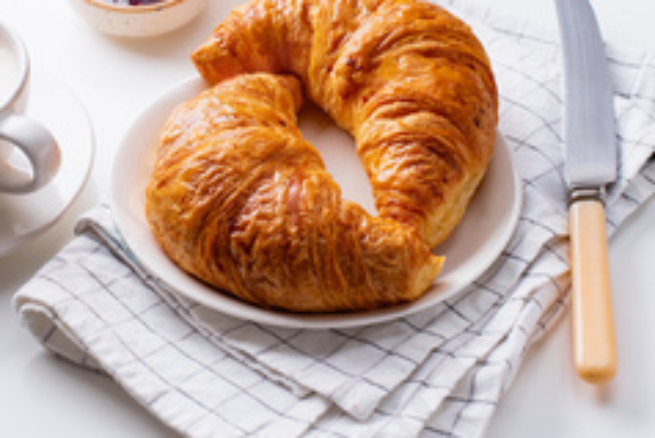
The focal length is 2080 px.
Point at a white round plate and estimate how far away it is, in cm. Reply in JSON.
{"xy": [356, 188], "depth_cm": 98.4}
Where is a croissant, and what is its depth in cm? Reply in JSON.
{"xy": [378, 89], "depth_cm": 98.3}
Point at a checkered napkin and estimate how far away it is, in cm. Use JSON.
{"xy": [367, 370], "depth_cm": 90.0}
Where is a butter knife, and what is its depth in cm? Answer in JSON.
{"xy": [587, 180], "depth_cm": 97.4}
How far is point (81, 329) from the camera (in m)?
0.909
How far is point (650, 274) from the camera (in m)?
0.958
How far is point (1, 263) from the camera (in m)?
0.970
